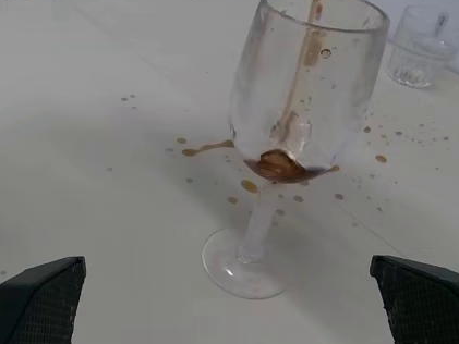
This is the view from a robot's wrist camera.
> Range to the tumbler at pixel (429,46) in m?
0.529 m.
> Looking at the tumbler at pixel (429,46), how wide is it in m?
0.078 m.
